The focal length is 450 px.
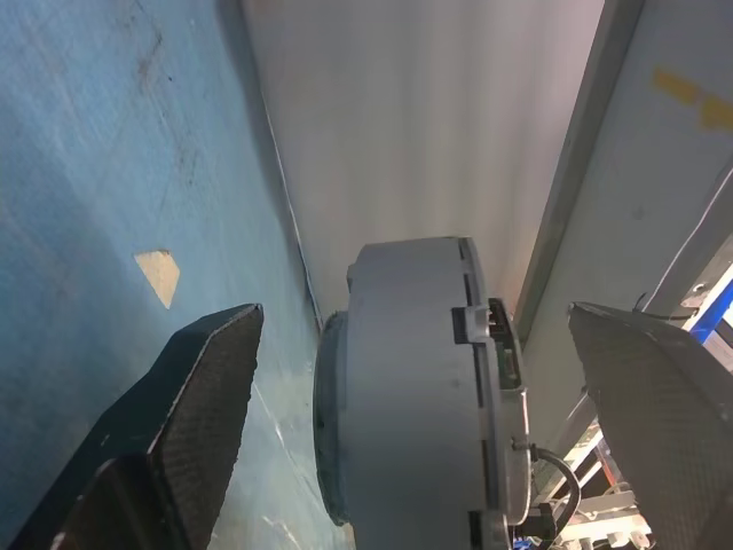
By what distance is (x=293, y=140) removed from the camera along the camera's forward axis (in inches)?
24.66

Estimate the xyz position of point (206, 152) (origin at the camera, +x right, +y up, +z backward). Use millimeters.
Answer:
(-100, 79, -278)

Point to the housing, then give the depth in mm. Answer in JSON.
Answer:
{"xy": [417, 390], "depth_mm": 86}

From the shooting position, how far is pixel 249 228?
37.7cm

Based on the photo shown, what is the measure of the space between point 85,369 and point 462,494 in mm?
98

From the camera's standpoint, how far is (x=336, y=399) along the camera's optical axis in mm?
91

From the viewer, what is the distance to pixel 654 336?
7.5 centimetres

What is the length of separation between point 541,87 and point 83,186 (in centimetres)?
62.1

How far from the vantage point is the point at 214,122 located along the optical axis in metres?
0.31

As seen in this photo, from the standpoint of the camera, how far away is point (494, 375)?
87 millimetres

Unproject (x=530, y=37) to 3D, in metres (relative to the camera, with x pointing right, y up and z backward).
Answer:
(0.204, 0.304, -0.555)

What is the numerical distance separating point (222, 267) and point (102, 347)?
150mm

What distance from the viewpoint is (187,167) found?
235mm

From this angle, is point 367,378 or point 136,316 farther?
point 136,316

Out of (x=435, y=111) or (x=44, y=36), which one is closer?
(x=44, y=36)

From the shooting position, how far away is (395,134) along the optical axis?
64.2cm

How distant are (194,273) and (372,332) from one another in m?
0.15

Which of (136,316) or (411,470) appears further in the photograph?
(136,316)
